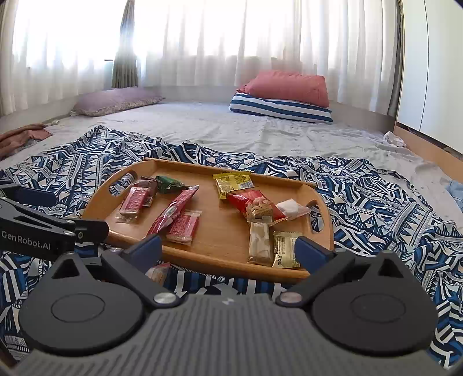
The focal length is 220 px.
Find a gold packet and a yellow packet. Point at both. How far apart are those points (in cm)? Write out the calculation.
Gold packet: pixel (283, 240), depth ≈ 27.4 cm
Yellow packet: pixel (229, 182), depth ≈ 40.6 cm
Gap across the image ≈ 10.7 cm
Depth gap = 40.6 − 27.4 = 13.2 cm
Total distance = √(gap across the image² + depth gap²) = √(10.7² + 13.2²) = 17.0 cm
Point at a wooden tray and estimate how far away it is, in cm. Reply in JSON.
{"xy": [219, 248], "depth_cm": 26.8}
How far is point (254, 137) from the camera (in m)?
0.773
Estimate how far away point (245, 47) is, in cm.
142.4
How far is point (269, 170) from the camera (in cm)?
51.5
